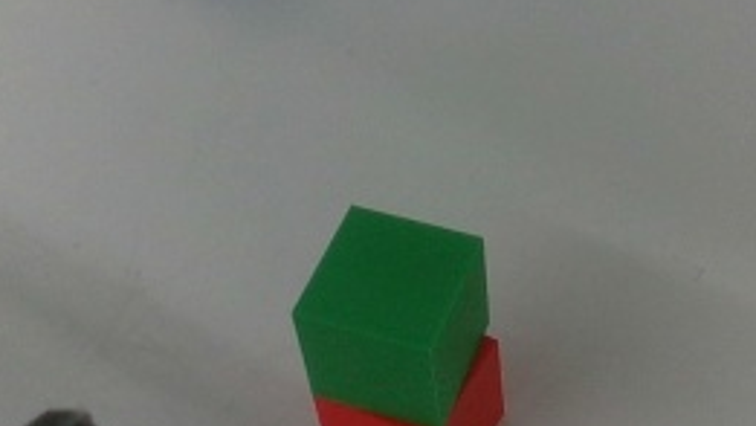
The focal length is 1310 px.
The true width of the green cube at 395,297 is 6 centimeters.
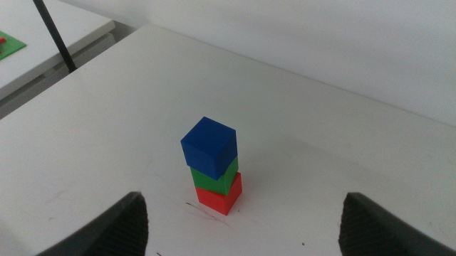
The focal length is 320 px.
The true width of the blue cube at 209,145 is 7 centimeters.
